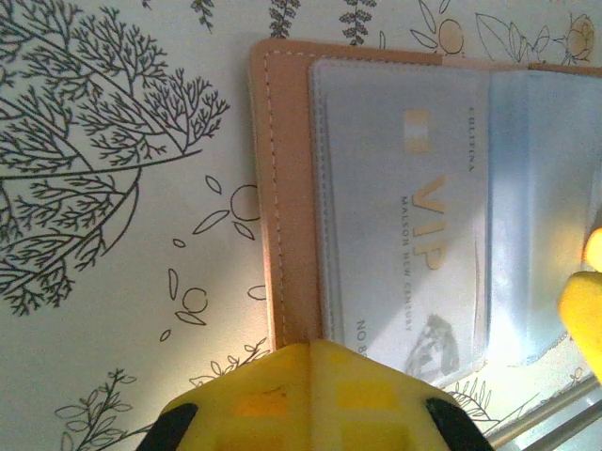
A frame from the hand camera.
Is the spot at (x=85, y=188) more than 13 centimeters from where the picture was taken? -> No
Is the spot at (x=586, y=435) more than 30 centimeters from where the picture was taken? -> No
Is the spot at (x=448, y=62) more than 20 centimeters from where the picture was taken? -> No
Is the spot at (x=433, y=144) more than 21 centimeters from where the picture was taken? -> No
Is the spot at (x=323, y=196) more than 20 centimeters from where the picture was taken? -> No
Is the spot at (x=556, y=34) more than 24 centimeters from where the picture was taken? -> No
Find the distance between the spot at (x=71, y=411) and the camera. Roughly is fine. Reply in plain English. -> 7 centimeters, roughly.
